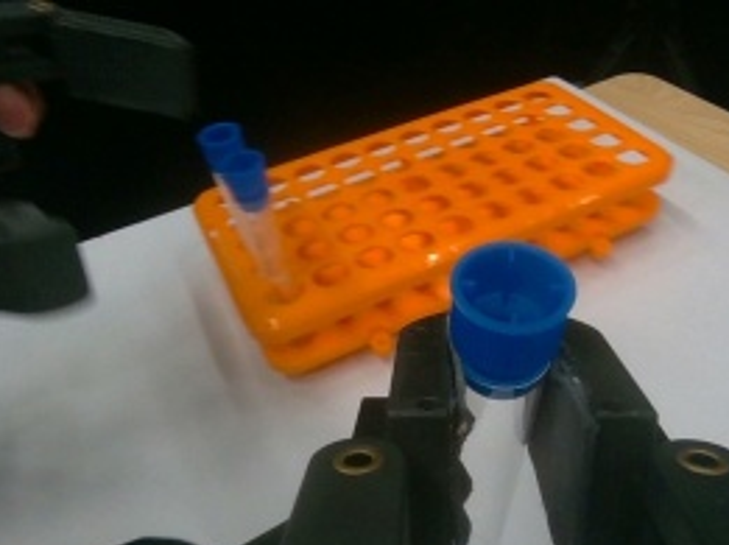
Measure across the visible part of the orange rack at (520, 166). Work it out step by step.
Physical size ≈ 23.8 cm
Edges: (234, 293), (656, 147)
Size in the image = √((656 − 234)² + (293 − 147)²) = 447 px
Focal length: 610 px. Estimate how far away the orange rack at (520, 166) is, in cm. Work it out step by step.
Depth = focal length × physical size / size in the image = 610 × 23.8 / 447 = 32.5 cm
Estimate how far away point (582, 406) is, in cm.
7.6
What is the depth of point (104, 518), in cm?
25.8
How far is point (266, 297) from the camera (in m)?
0.274
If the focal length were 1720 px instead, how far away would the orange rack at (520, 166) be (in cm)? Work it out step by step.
Depth = focal length × physical size / size in the image = 1720 × 23.8 / 447 = 91.6 cm
